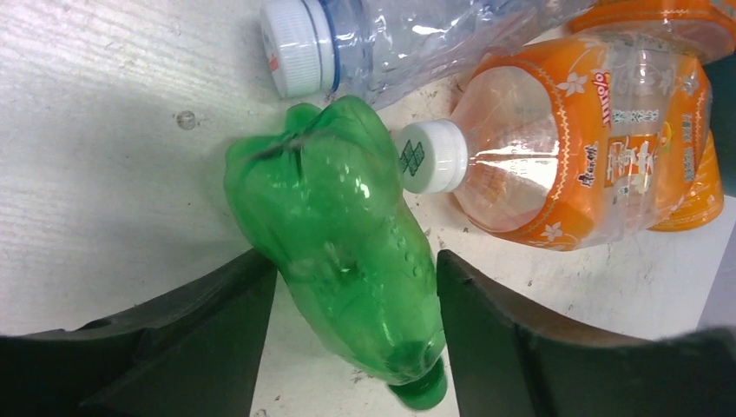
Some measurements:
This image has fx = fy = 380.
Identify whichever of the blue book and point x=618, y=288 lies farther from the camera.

not in view

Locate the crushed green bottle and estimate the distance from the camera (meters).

x=346, y=252, 0.118 meters

